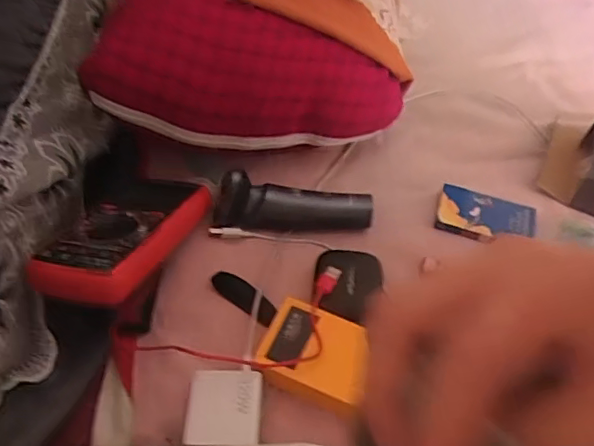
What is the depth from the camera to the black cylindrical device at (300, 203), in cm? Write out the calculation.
Edges: (217, 198), (372, 212)
True size across the view: about 15.8 cm
Size in the image = sqrt((372 - 217)^2 + (212 - 198)^2) = 156 px
Focal length: about 590 px
Distance from the camera = focal length * true size / size in the image = 590 * 15.8 / 156 = 59.8 cm
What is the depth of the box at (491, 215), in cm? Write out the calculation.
Edges: (437, 204), (535, 232)
True size across the view: about 10.8 cm
Size in the image = sqrt((535 - 437)^2 + (232 - 204)^2) = 102 px
Distance from the camera = focal length * true size / size in the image = 590 * 10.8 / 102 = 62.5 cm
